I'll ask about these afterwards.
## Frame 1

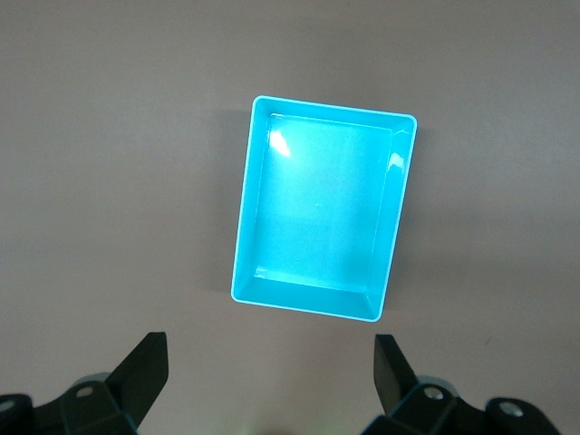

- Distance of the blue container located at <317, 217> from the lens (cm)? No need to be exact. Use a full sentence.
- The blue container located at <317, 217> sits 64 cm from the camera.
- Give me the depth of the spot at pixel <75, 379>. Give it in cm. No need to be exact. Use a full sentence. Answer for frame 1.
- The estimated depth of the spot at pixel <75, 379> from the camera is 71 cm.
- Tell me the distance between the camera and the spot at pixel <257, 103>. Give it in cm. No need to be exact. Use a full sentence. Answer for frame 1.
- Along the camera's viewing axis, the spot at pixel <257, 103> is 52 cm out.
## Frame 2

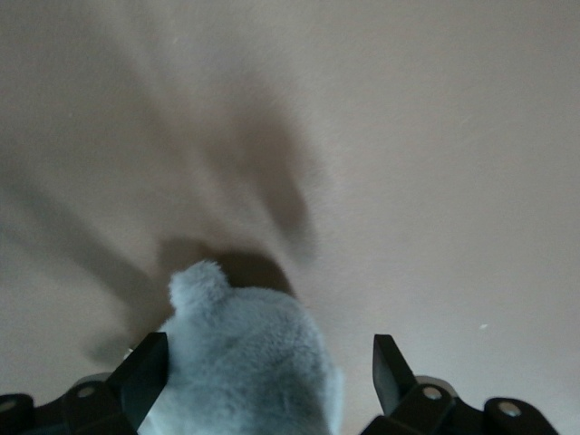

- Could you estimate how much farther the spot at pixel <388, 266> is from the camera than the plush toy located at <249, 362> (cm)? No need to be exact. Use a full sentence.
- With the plush toy located at <249, 362> set to zero depth, the spot at pixel <388, 266> sits at 6 cm.
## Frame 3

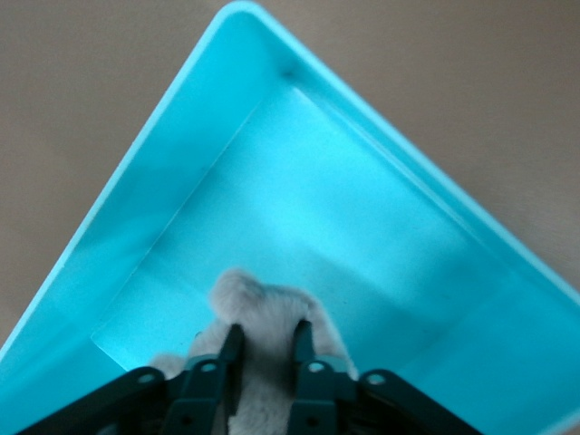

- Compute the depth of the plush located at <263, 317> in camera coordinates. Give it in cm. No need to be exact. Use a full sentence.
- The distance from the camera to the plush located at <263, 317> comes out to 16 cm.
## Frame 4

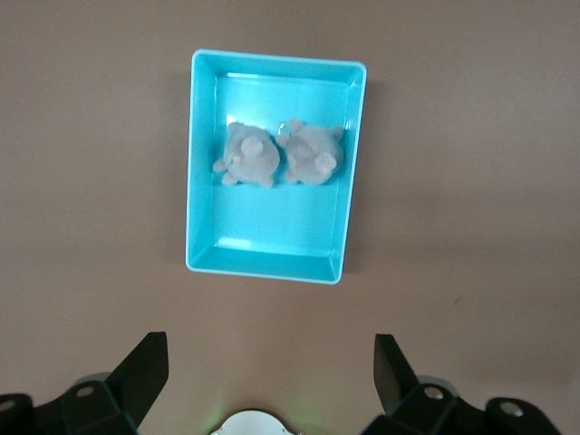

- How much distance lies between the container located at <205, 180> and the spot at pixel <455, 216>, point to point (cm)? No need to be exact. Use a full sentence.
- Between the container located at <205, 180> and the spot at pixel <455, 216>, the distance is 44 cm.
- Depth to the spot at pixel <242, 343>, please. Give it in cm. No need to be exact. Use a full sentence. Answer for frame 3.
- Along the camera's viewing axis, the spot at pixel <242, 343> is 14 cm out.
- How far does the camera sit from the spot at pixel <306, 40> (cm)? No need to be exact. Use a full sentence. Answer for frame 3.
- The estimated depth of the spot at pixel <306, 40> from the camera is 23 cm.
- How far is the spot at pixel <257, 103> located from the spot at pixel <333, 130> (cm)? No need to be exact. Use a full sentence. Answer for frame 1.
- A straight line from the spot at pixel <257, 103> to the spot at pixel <333, 130> would be 15 cm long.
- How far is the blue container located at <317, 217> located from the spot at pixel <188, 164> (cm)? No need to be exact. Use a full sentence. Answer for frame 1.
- The distance from the blue container located at <317, 217> to the spot at pixel <188, 164> is 25 cm.
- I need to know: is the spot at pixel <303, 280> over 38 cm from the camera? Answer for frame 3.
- no
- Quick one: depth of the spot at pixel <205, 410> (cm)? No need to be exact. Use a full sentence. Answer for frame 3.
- The distance between the lens and the spot at pixel <205, 410> is 9 cm.
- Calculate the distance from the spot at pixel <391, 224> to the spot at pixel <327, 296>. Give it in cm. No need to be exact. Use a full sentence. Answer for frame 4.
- The Euclidean distance from the spot at pixel <391, 224> to the spot at pixel <327, 296> measures 18 cm.
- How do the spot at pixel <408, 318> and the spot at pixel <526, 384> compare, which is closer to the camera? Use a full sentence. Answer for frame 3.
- Of the spot at pixel <408, 318> and the spot at pixel <526, 384>, the lower depth value goes to the spot at pixel <526, 384>.
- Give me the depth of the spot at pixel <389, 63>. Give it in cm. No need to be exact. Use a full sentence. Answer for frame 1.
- The distance from the camera to the spot at pixel <389, 63> is 59 cm.
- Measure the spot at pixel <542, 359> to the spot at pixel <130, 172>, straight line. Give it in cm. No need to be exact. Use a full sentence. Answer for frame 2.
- The actual distance between the spot at pixel <542, 359> and the spot at pixel <130, 172> is close to 37 cm.
